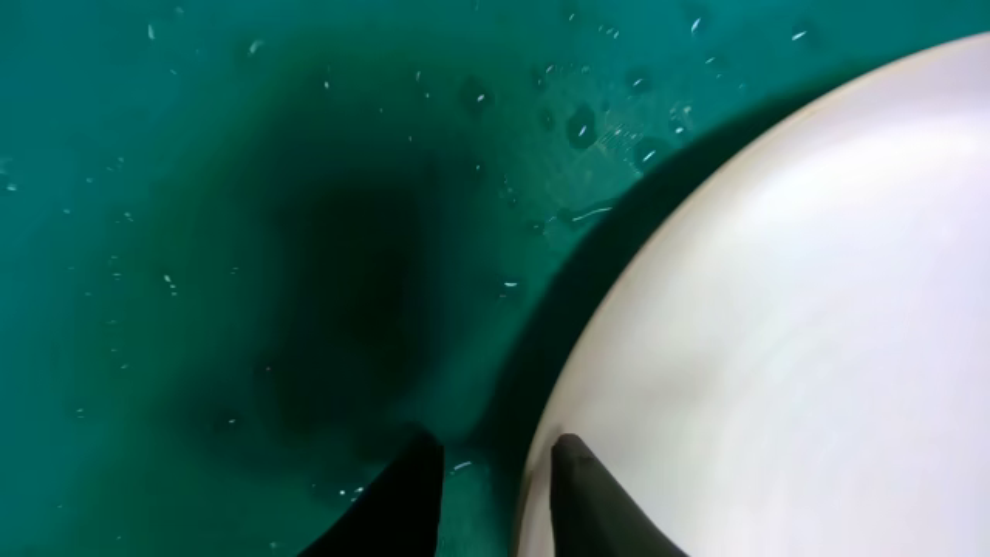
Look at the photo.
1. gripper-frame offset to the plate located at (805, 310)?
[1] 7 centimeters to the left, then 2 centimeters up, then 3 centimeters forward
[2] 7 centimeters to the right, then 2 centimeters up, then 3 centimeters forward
2
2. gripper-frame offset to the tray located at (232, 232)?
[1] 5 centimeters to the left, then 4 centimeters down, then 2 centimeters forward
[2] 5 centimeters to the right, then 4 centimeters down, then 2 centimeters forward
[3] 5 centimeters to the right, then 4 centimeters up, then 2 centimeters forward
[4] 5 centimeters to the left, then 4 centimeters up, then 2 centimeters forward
4
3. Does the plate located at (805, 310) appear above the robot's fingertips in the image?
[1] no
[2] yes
2
